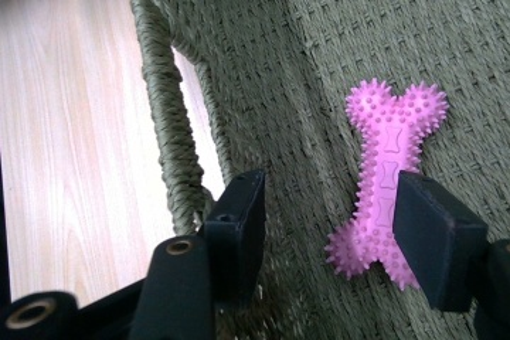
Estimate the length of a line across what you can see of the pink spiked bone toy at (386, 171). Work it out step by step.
Actual size ~ 9.4 cm
Endpoints: (372, 260), (398, 96)
Apparent size = sqrt((398 - 372)**2 + (260 - 96)**2) = 166 px
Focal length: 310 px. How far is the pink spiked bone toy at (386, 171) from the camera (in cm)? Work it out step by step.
Depth = focal length * actual size / apparent size = 310 * 9.4 / 166 = 17.6 cm
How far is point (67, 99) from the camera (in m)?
0.28
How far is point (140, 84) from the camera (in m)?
0.27
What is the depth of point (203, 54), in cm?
17.1
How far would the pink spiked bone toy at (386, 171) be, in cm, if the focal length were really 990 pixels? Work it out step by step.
Depth = focal length * actual size / apparent size = 990 * 9.4 / 166 = 56.1 cm
